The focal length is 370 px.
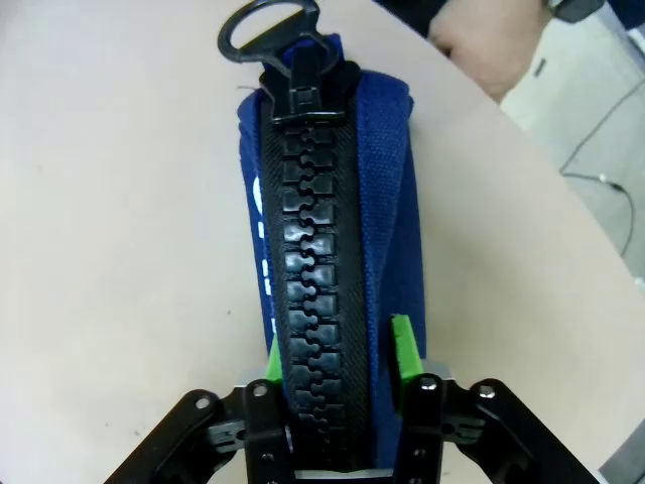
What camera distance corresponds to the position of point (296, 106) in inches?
3.70

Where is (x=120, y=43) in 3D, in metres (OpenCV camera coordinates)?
(-0.128, -0.130, 0.183)

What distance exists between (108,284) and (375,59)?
0.664 feet

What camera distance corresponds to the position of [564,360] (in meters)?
0.19

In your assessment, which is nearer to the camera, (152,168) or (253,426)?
(253,426)

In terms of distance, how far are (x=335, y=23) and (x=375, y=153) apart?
0.13 m

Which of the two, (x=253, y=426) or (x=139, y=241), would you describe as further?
(x=139, y=241)

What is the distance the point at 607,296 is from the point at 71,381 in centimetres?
36.8

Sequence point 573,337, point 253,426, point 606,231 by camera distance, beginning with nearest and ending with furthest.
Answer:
point 253,426, point 573,337, point 606,231

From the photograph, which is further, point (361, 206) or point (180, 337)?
point (180, 337)

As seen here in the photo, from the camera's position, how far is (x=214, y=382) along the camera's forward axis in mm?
203

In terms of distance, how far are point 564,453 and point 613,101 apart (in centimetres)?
148.3

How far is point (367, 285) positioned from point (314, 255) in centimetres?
1.6

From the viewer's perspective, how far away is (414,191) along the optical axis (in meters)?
0.17

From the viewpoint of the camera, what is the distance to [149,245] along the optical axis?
196 millimetres

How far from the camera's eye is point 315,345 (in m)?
0.10

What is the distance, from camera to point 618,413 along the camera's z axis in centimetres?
18.8

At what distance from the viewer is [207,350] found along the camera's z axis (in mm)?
200

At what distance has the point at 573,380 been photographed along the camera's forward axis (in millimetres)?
187

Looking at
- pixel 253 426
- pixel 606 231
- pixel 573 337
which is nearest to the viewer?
pixel 253 426

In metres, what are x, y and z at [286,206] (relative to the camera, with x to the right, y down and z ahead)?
(-0.009, -0.011, 0.094)

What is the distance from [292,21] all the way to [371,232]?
75mm

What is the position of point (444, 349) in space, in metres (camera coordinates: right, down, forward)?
(0.067, 0.054, 0.189)
